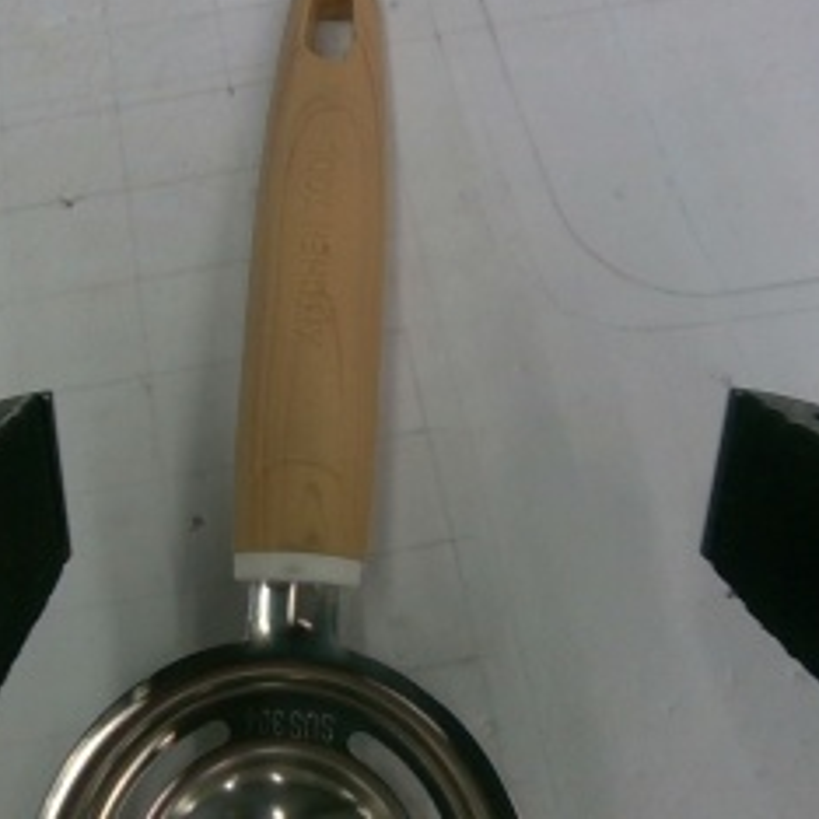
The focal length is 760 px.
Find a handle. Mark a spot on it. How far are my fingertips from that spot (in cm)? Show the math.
Where the fingertips would meet: at (364, 442), depth ≈ 11.2 cm
Handle: at (316, 330), depth ≈ 12.2 cm
Ahead = object depth - fingertip depth = 12.2 - 11.2 = 1.0 cm
Right of the fingertips ≈ -0.7 cm
Down from the fingertips ≈ -1.7 cm
Straight-line distance = √(ahead² + right² + down²) = √(1.0² + (-0.7)² + (-1.7)²) = 2.1 cm
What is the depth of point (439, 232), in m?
0.15
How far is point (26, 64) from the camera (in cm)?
15.8
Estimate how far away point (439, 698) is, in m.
0.12
